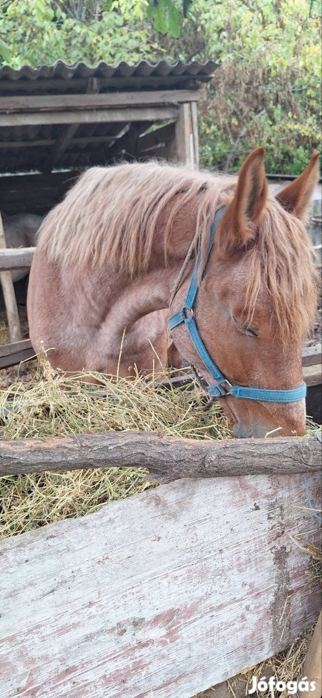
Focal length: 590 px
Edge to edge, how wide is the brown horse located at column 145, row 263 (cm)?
Around 50.0 centimeters across.

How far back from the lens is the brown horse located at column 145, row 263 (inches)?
Close to 61.6 inches.

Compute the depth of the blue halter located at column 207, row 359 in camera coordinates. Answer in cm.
It's roughly 143.0 centimeters from the lens.

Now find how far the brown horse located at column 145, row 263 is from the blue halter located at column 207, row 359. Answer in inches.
Looks like 12.8 inches.

